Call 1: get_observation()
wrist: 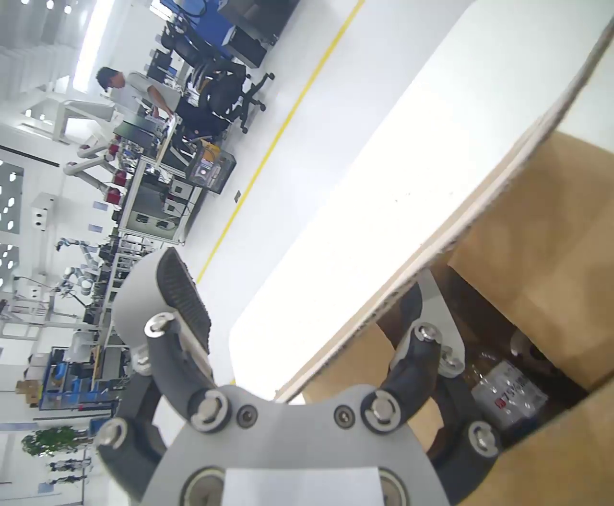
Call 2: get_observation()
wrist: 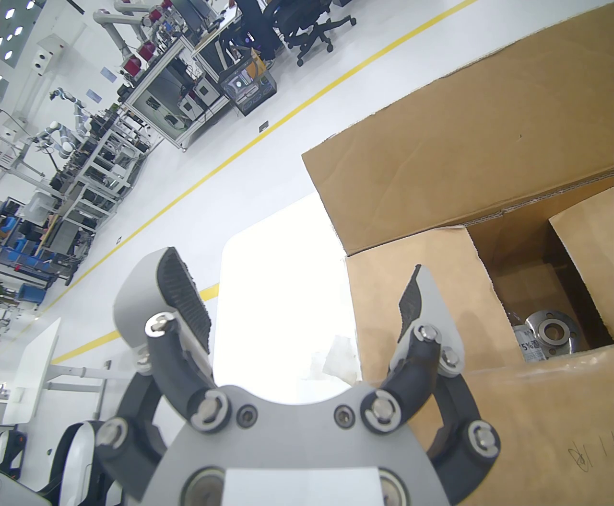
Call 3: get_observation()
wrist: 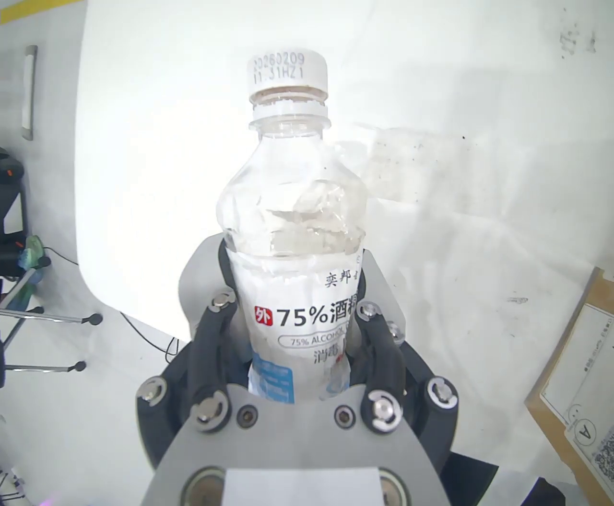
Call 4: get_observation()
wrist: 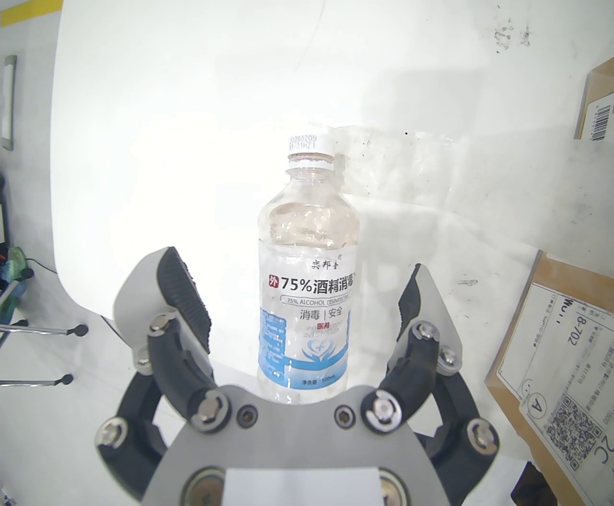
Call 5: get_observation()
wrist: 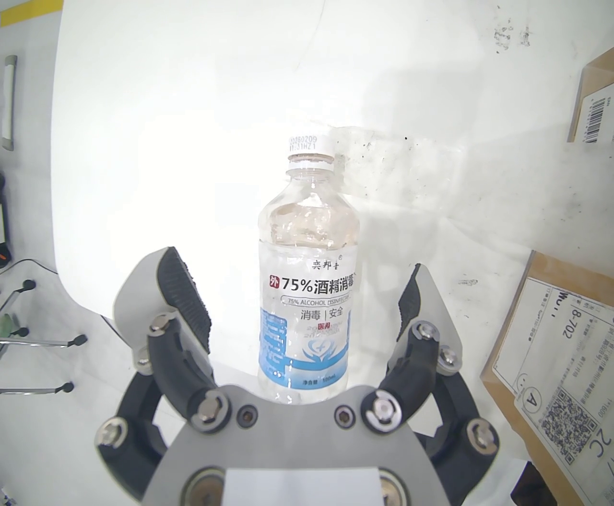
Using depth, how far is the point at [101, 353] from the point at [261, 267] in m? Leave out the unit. 1.57
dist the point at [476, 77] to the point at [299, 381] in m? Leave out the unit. 0.23
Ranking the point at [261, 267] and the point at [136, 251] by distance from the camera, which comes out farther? point at [136, 251]
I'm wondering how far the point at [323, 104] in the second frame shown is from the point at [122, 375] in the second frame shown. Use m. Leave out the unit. 2.67
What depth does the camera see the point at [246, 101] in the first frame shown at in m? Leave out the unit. 2.47
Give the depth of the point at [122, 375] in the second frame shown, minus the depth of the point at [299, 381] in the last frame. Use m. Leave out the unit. 1.56
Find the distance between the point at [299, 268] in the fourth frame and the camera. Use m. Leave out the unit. 0.12
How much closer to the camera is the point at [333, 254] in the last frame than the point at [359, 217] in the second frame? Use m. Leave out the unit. 0.12
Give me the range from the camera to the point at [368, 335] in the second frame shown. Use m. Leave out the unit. 0.22
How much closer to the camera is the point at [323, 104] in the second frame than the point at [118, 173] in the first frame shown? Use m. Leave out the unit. 1.50
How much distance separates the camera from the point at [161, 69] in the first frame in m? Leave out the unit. 3.70
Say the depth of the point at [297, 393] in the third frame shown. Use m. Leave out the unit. 0.10
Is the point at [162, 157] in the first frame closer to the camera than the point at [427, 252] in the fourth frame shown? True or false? false
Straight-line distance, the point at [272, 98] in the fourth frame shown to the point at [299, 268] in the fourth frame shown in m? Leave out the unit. 0.13
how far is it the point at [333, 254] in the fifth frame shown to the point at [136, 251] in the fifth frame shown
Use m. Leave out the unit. 0.21
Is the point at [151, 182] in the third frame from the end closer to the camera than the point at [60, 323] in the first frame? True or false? true
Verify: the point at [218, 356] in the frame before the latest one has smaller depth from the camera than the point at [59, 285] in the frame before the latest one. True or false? true
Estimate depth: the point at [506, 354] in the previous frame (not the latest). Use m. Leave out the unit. 0.16
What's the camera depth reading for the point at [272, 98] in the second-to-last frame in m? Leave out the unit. 0.17
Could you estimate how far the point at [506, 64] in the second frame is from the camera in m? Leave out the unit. 0.17
